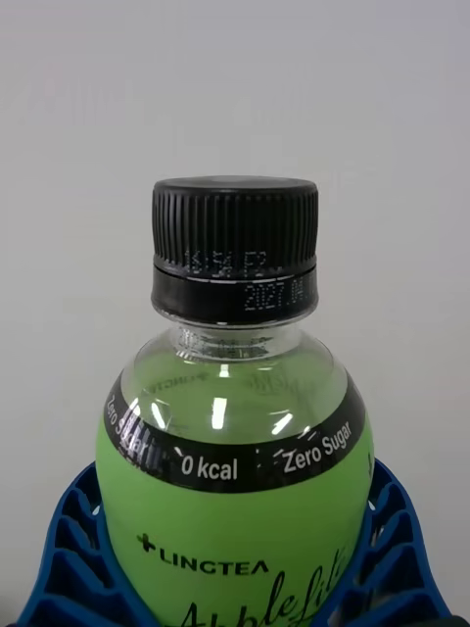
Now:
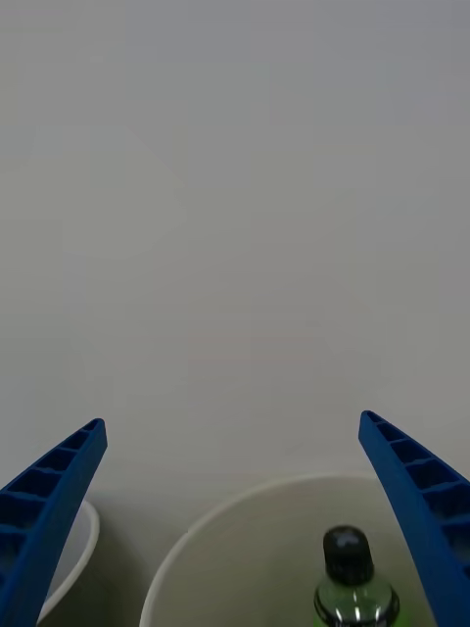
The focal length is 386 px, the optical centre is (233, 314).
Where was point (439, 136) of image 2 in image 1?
out of view
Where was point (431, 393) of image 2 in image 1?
out of view
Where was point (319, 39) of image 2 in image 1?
out of view
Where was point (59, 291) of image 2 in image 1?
out of view
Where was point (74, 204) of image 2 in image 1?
out of view
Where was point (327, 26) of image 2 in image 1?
out of view
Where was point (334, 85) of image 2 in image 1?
out of view
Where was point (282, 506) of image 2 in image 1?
out of view
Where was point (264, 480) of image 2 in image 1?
out of view
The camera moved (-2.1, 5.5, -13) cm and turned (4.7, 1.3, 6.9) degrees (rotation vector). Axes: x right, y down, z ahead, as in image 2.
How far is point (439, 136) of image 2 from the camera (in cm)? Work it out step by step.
Same point in image 1: out of view, so can't triangulate
Estimated depth ≈ 26.3 cm
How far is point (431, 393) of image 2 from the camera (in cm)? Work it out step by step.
Same point in image 1: out of view, so can't triangulate
Estimated depth ≈ 28.3 cm
